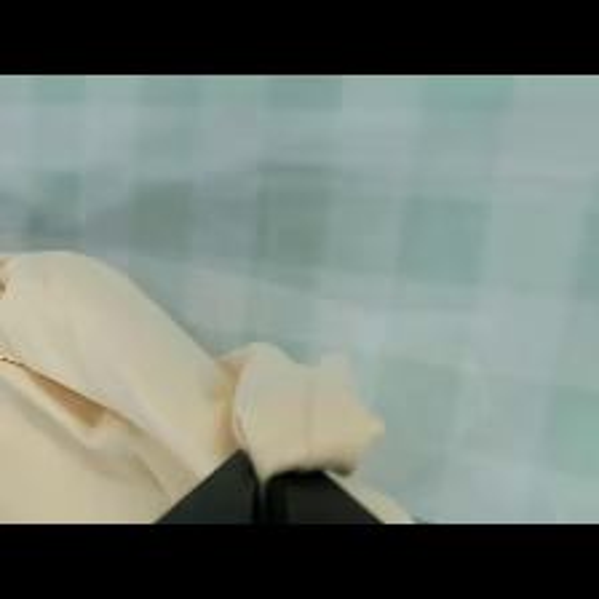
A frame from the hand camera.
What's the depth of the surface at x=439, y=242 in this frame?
roughly 29.1 cm
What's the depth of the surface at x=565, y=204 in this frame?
roughly 26.9 cm
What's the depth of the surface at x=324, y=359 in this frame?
roughly 31.8 cm
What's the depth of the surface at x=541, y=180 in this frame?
roughly 27.2 cm
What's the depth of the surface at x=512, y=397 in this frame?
roughly 28.3 cm
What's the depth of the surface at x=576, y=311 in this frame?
roughly 27.1 cm
